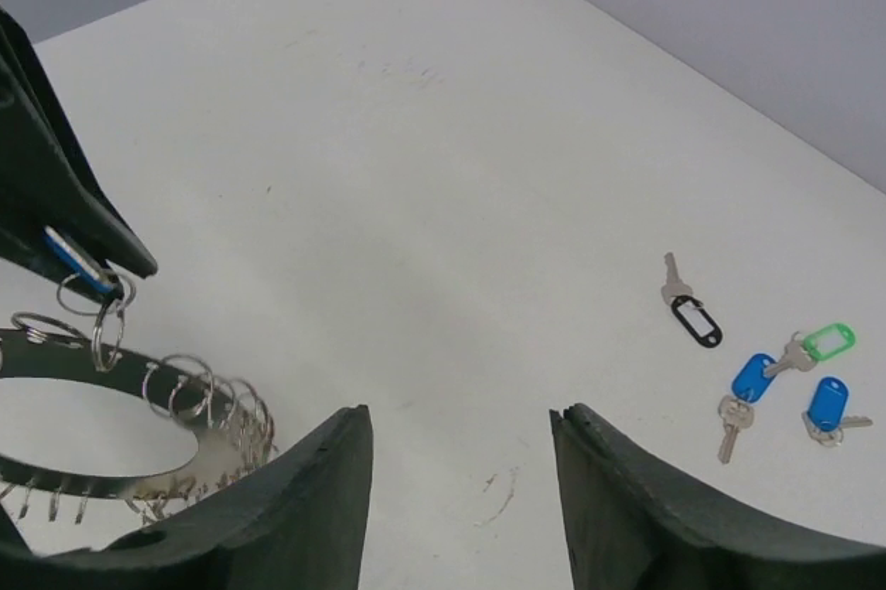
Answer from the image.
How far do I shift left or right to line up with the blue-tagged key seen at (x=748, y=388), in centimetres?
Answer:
right 20.9 cm
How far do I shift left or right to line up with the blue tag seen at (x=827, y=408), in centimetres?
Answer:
right 26.6 cm
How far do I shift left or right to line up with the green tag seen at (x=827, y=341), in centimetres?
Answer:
right 28.5 cm
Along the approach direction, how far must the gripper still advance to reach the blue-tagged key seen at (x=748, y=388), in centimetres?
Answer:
about 18.1 cm
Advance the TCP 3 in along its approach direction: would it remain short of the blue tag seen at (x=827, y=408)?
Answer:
yep
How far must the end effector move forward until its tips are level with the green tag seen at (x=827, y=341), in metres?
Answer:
about 0.225 m
